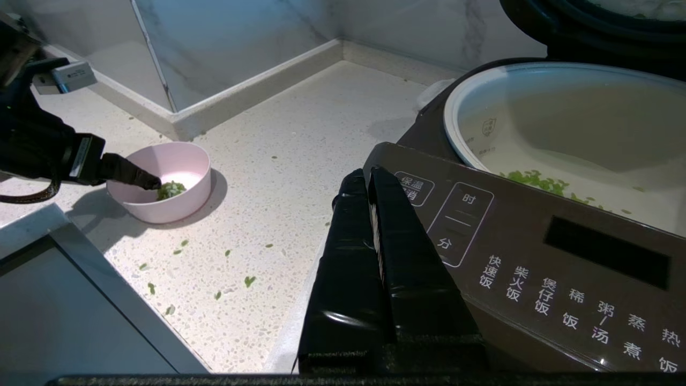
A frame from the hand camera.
For this image, is the pale pink bowl at 182,206 less than 700 millimetres away from the camera? True or false? true
depth of the rice cooker at 536,252
(in millimeters) No need to be exact. Say it as you would aloud. one hundred forty-three millimetres
Which is closer to where the photo was taken from, the spot at pixel 650,213 or the spot at pixel 568,280? the spot at pixel 568,280
Estimate depth: the spot at pixel 353,119. (in millimeters) No need to be exact. Say it as you would aloud. five hundred eighty-three millimetres
Say which is nearer to the lens: the spot at pixel 120,266 or the spot at pixel 660,118. the spot at pixel 660,118
What depth does the camera see the spot at pixel 530,249 at? (in millimeters) No need to be exact. Say it as you would aloud. one hundred forty-five millimetres
How far from the pale pink bowl at 182,206 is the spot at pixel 353,119? (in millimeters) No need to be exact. Say it as you would aloud. three hundred eight millimetres
